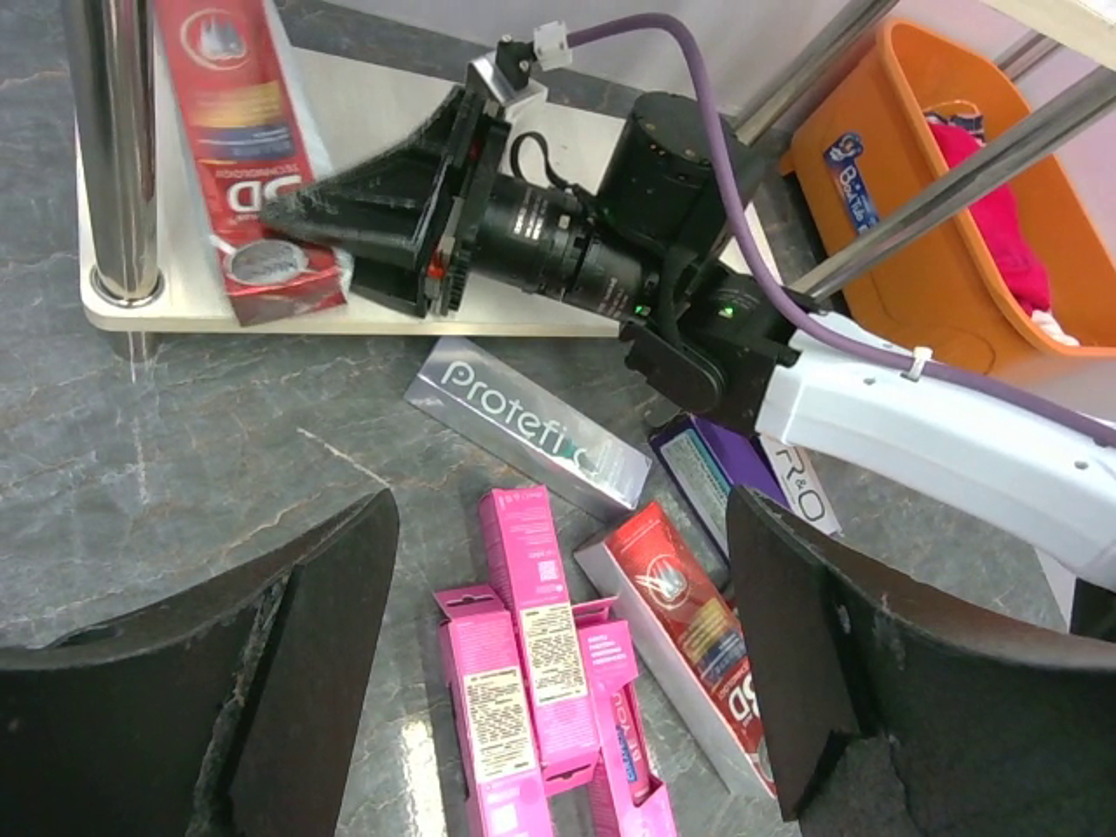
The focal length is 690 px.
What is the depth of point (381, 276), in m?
0.370
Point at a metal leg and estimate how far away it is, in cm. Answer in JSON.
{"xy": [1029, 140], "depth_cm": 38.0}
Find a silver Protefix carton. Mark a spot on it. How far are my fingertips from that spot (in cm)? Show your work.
Where the fingertips would meet: pixel (560, 506), depth ~ 14.9 cm
Silver Protefix carton: pixel (475, 393), depth ~ 43.4 cm
Forward = object depth - fingertip depth = 43.4 - 14.9 = 28.5 cm
Right of the fingertips ~ -5.7 cm
Down from the fingertips ~ -3.6 cm
Straight-line distance = sqrt(forward**2 + right**2 + down**2) = sqrt(28.5**2 + (-5.7)**2 + (-3.6)**2) = 29.3 cm
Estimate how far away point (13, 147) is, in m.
0.391
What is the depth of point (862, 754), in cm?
7.9
